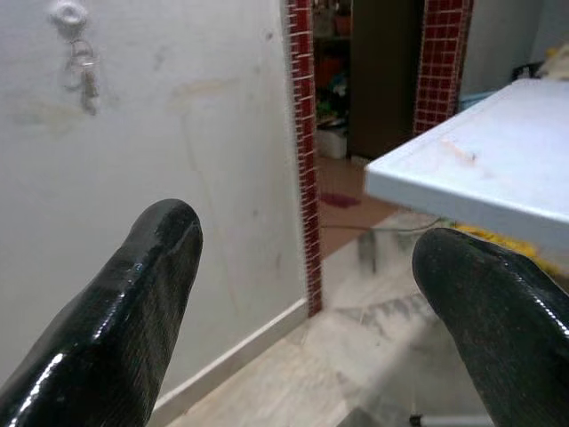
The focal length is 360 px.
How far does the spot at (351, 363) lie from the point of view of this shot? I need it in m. Looks like 1.078 metres.
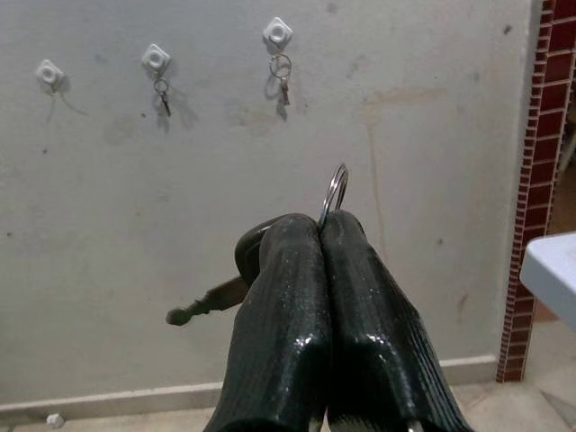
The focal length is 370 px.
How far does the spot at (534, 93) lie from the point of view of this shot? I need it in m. Looks like 0.688 metres.
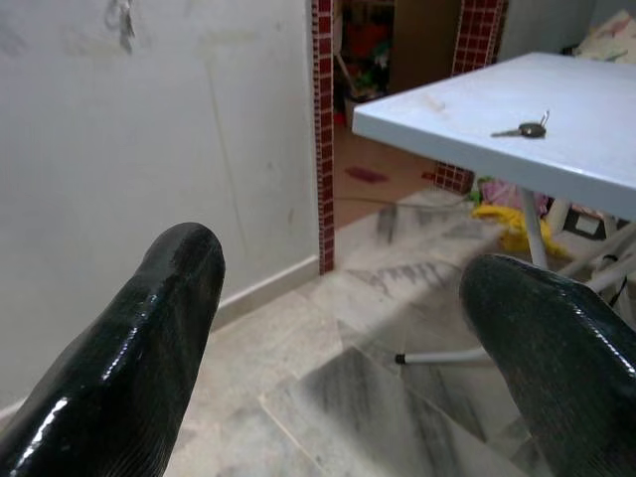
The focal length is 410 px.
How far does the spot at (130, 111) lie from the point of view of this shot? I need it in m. Looks like 0.885 metres.
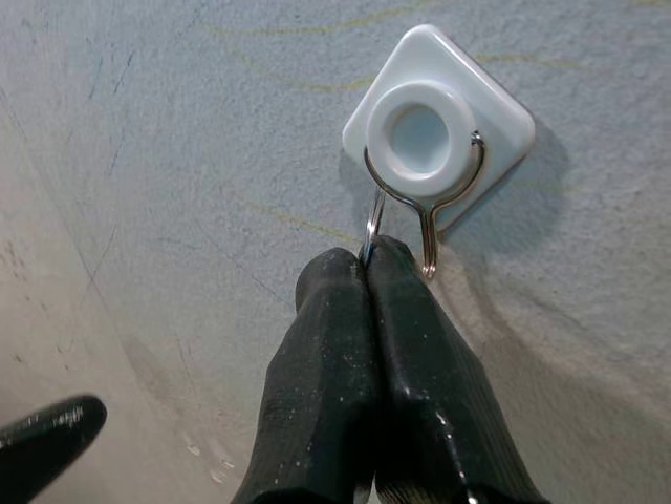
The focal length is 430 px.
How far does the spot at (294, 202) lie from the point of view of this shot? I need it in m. Looks like 0.157 metres.
